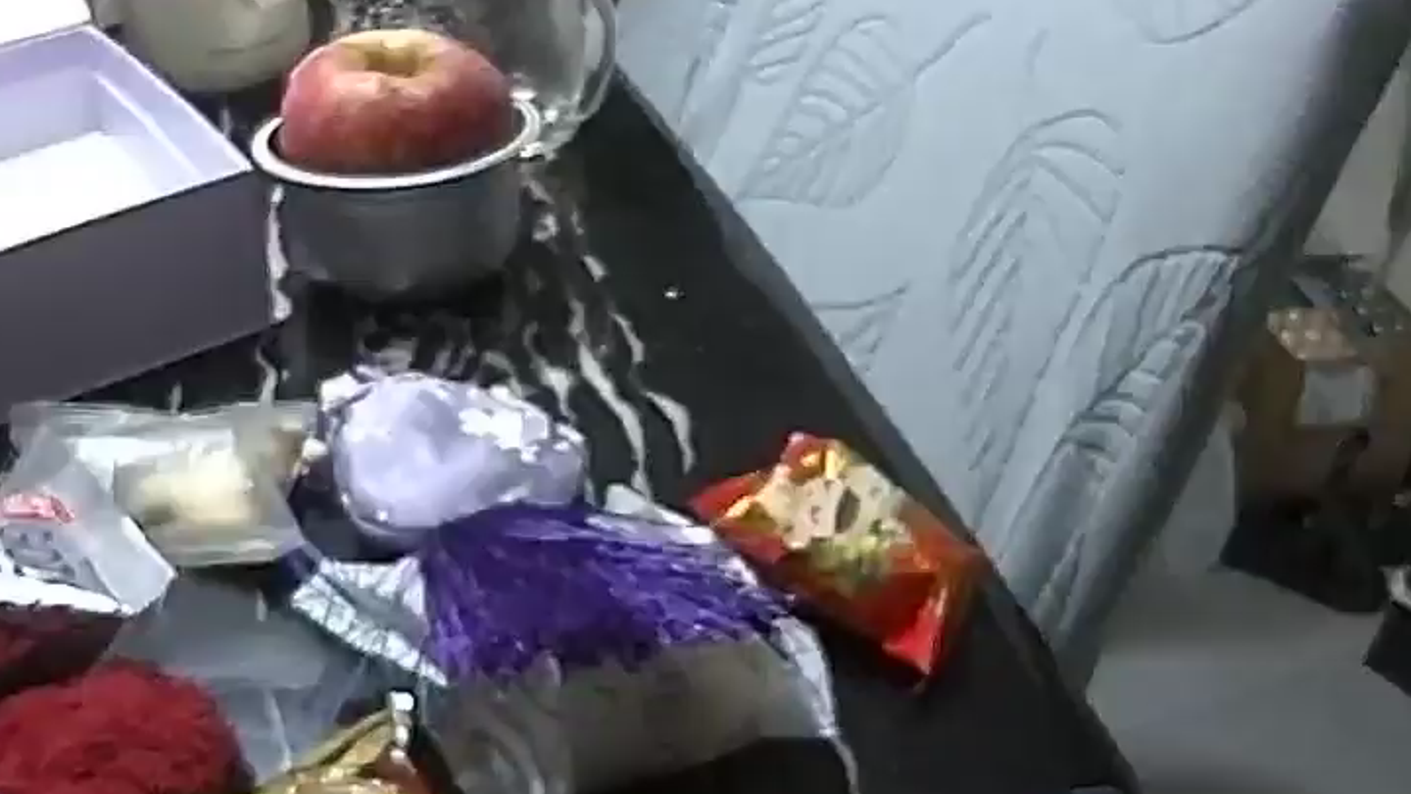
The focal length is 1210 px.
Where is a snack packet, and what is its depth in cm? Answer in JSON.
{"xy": [829, 526], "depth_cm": 27.3}
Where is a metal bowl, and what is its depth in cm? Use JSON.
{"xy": [428, 236], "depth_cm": 38.2}
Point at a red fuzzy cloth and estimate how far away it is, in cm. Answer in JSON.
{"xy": [112, 765], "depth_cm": 20.1}
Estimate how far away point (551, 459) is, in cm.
29.8
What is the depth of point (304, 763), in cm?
21.2
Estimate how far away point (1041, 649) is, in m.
0.280
